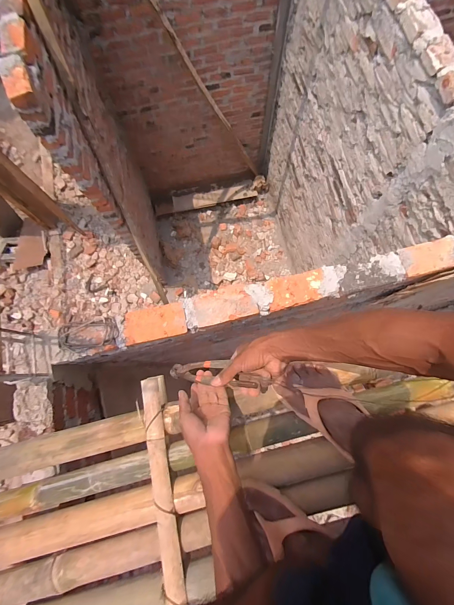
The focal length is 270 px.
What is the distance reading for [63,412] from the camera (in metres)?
0.673

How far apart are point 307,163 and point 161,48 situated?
1.158 meters

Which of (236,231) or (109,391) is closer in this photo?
(109,391)

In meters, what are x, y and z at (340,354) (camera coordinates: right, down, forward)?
(0.153, 0.071, 0.371)

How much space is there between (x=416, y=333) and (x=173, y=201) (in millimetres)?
2787

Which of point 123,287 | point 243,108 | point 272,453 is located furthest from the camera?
point 123,287

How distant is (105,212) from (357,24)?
1.427m

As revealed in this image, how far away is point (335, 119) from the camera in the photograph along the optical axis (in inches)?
58.22

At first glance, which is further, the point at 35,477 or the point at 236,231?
the point at 236,231

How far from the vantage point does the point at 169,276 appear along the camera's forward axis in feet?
8.992

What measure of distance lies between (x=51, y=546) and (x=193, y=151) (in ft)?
8.864

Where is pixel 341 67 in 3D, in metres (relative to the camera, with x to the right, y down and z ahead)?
(0.553, -1.135, 1.327)

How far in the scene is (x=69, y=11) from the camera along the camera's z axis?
1.454 m

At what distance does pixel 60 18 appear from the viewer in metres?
1.303

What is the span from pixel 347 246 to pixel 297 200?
776mm

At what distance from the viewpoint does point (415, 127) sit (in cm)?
100.0

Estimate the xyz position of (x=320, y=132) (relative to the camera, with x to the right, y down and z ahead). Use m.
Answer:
(0.562, -1.022, 1.655)

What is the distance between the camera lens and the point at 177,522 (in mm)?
517

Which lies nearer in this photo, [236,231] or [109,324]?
[109,324]

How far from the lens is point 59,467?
2.005ft

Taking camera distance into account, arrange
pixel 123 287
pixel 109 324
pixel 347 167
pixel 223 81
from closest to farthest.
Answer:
1. pixel 109 324
2. pixel 347 167
3. pixel 223 81
4. pixel 123 287

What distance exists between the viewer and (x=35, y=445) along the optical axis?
559mm

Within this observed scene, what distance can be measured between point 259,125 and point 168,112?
772 millimetres
